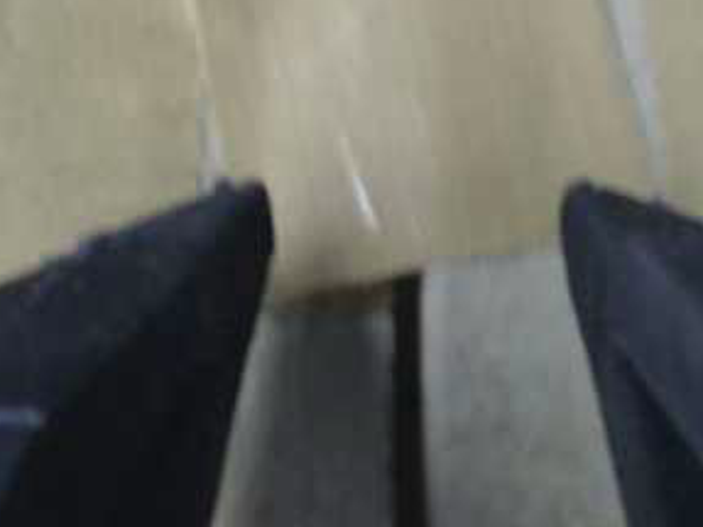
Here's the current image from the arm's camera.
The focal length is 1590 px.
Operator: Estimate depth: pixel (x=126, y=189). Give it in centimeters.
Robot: Its depth is about 18.5 centimeters.
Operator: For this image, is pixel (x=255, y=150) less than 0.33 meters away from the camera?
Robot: Yes.
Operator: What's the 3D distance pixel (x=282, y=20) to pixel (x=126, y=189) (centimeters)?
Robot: Best guess: 2.8 centimeters.
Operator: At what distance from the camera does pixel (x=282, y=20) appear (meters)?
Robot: About 0.193 meters.
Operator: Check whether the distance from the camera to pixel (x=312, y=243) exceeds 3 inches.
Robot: Yes.
